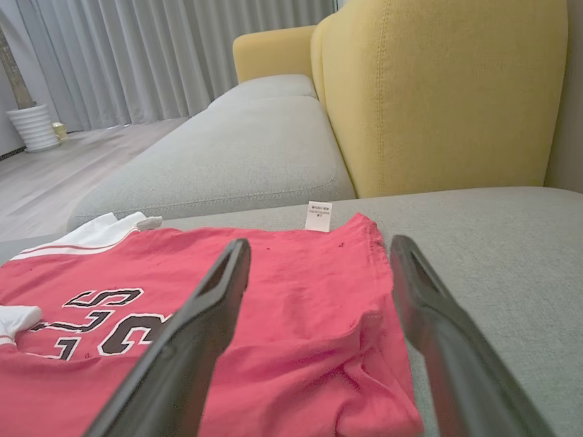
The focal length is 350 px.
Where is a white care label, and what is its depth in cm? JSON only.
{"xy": [313, 216], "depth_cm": 36.7}
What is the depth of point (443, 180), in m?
0.565
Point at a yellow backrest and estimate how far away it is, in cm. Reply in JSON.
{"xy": [438, 50], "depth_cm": 47.9}
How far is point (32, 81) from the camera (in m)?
3.206
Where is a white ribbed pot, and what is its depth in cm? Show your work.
Position in the image: (31, 120)
Opposite edges: (19, 133), (51, 122)
Size in pixels = √((51 - 19)² + (133 - 122)²) = 34 px
Actual size ≈ 27.0 cm
Distance from the camera = focal length × actual size / size in pixels = 350 × 27.0 / 34 = 277.9 cm
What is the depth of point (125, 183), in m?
0.689
